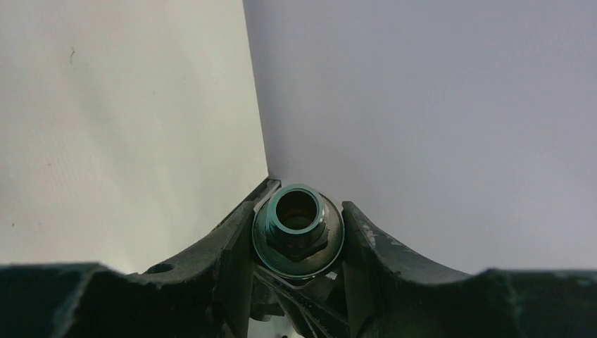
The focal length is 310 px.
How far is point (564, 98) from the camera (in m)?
0.516
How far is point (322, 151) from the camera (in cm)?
71.9
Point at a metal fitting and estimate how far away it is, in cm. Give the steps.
Location: (295, 258)
Edge pixels: (265, 265), (329, 201)
Apparent size = sqrt((329 - 265)^2 + (265 - 201)^2) = 91 px
Real size ≈ 3.6 cm
Depth = focal length * real size / apparent size = 310 * 3.6 / 91 = 12.3 cm
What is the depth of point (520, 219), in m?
0.626
